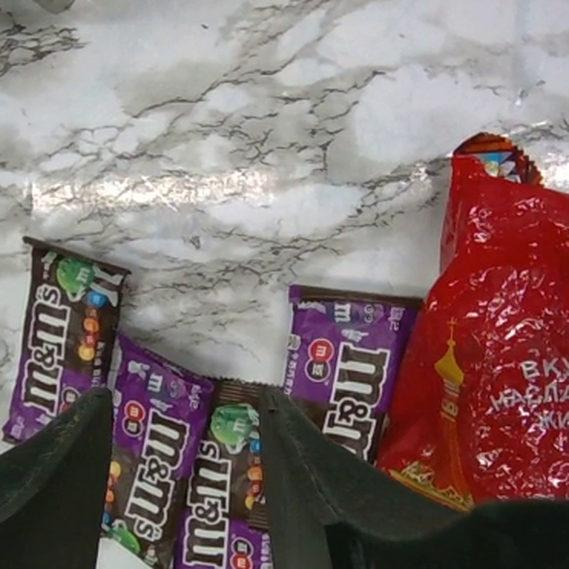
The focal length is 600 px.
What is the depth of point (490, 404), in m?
0.236
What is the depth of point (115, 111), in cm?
31.1
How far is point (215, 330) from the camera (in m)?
0.317
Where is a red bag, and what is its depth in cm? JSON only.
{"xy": [546, 378], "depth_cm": 22.9}
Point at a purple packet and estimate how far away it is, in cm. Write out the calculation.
Location: (348, 339)
Opposite edges: (287, 368), (395, 381)
Size in pixels = √((395 - 287)² + (381 - 368)²) = 109 px
Real size ≈ 5.1 cm
Depth = focal length · real size / size in pixels = 600 · 5.1 / 109 = 28.1 cm
